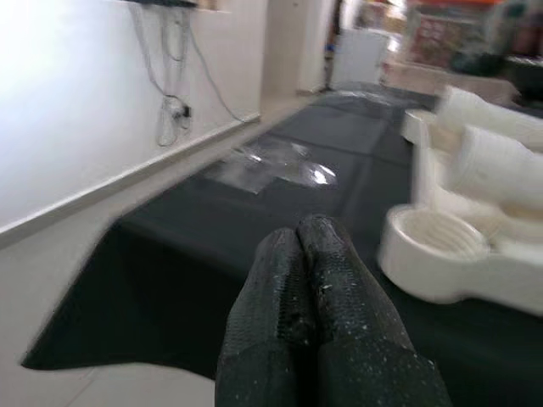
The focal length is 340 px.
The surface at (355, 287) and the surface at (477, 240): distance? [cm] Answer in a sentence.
The actual distance between the surface at (355, 287) and the surface at (477, 240) is close to 23.1 cm.
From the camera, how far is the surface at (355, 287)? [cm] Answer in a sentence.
The surface at (355, 287) sits 6.5 cm from the camera.
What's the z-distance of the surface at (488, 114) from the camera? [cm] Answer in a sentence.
From the lens, the surface at (488, 114) is about 46.8 cm away.
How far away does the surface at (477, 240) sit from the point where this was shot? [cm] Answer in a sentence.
The surface at (477, 240) is at a depth of 25.0 cm.
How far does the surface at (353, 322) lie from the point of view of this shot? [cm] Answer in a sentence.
In this image, the depth of the surface at (353, 322) is roughly 6.0 cm.
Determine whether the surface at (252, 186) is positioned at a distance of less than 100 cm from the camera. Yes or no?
Yes.
